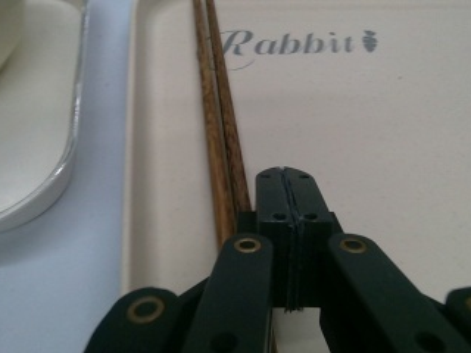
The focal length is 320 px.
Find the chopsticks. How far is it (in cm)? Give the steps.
Location: (221, 111)
Endpoints: (205, 123), (235, 120)
Size in the image = sqrt((235 - 205)^2 + (123 - 120)^2) = 30 px
True size: about 1.2 cm
Distance from the camera = focal length * true size / size in the image = 320 * 1.2 / 30 = 12.8 cm
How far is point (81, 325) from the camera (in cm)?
9.3
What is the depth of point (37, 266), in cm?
10.1
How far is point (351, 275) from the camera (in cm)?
6.0
